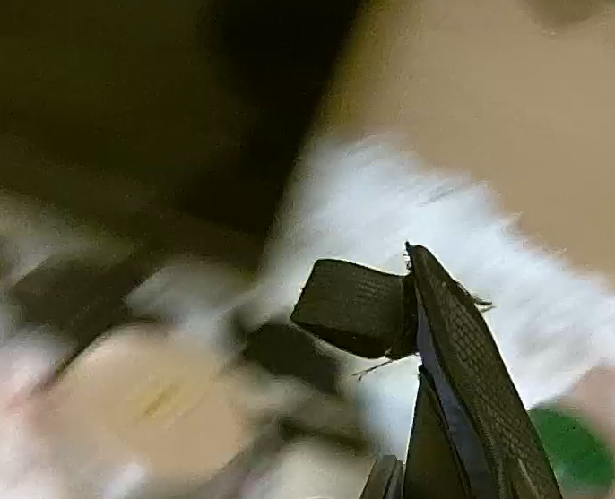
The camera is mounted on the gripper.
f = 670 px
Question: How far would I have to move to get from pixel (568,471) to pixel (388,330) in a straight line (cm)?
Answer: 23.2

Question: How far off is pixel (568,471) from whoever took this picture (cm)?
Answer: 31.1

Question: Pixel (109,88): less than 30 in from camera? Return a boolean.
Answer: True

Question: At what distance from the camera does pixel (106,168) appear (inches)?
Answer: 12.9

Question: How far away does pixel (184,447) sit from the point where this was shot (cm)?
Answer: 22.2

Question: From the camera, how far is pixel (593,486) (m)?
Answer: 0.309

